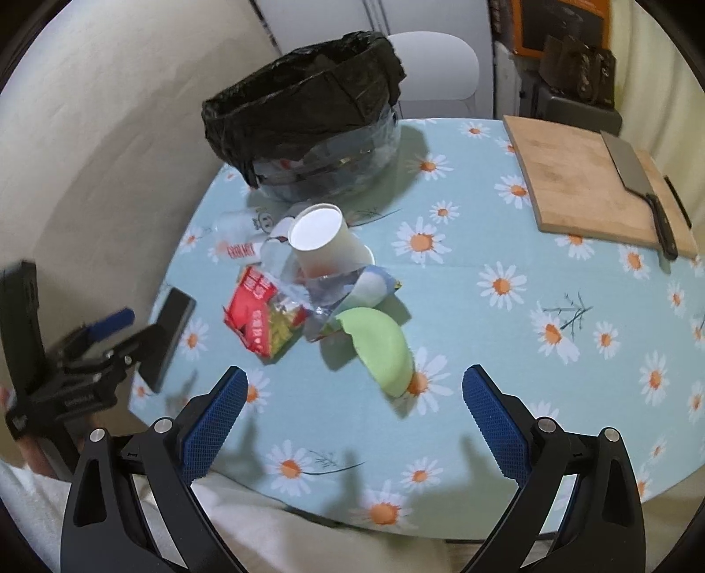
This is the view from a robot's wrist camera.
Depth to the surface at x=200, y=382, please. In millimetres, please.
Around 304 mm.

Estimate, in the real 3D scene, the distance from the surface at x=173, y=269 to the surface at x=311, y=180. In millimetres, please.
Just about 319 mm.

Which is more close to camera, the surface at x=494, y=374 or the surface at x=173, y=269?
The surface at x=494, y=374, I think.

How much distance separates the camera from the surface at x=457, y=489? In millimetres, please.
I'd say 184 mm.

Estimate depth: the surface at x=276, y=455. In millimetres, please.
242 mm from the camera.

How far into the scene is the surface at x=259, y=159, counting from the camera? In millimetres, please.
It's 258 mm away.

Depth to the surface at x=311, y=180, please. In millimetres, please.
Close to 294 mm.

